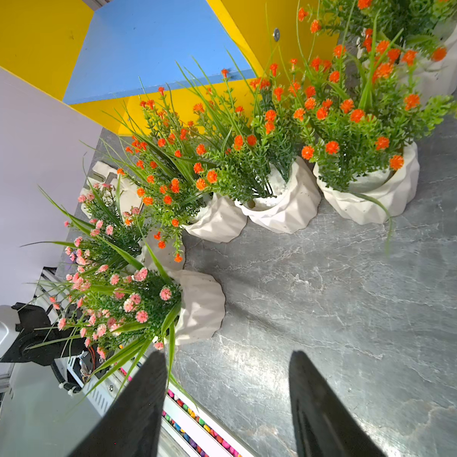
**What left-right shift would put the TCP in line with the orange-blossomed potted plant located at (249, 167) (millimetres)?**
21 millimeters right

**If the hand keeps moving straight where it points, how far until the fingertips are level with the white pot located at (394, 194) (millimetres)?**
roughly 149 millimeters

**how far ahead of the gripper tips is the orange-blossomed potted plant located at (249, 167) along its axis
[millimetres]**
roughly 167 millimeters

